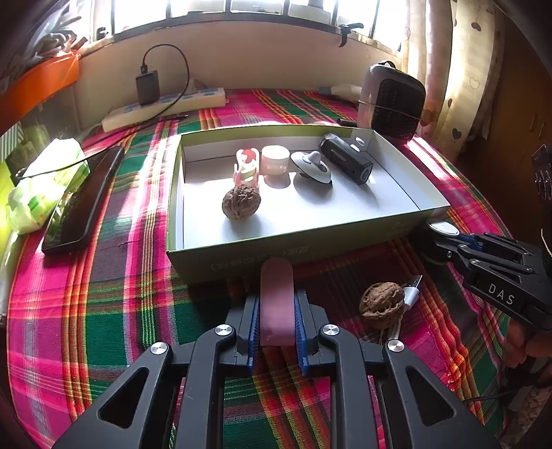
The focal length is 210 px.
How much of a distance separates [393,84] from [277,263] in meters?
0.32

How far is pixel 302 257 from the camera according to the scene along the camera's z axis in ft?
0.45

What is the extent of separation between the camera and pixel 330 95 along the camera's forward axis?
0.45 metres

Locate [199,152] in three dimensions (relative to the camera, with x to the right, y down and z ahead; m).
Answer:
(-0.082, -0.087, 0.204)

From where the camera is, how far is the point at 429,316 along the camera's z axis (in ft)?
0.41

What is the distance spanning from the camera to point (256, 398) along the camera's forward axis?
9.0 cm

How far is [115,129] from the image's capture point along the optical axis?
0.28 m

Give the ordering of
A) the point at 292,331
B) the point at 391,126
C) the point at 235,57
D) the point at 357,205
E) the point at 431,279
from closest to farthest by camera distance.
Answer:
the point at 292,331 → the point at 431,279 → the point at 357,205 → the point at 391,126 → the point at 235,57

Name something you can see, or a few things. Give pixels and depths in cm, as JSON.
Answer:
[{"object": "walnut", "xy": [241, 202], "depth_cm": 14.6}, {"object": "pink rounded bar", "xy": [276, 297], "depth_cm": 10.3}, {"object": "pale cup", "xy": [274, 160], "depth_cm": 19.2}, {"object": "cardboard box", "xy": [241, 256], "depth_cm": 11.7}, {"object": "white knobbed lid", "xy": [310, 167], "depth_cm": 18.5}, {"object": "white USB plug", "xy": [412, 289], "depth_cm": 12.0}]

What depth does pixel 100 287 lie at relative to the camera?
114 mm

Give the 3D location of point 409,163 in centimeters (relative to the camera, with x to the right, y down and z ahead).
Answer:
(15.3, -8.2, 19.9)

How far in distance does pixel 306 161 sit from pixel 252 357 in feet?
0.55

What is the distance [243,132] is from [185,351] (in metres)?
0.20

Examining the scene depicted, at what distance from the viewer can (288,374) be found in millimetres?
100

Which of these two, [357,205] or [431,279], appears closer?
[431,279]

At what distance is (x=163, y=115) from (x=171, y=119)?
0.04 m

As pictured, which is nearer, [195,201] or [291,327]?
[291,327]

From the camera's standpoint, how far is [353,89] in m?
0.41
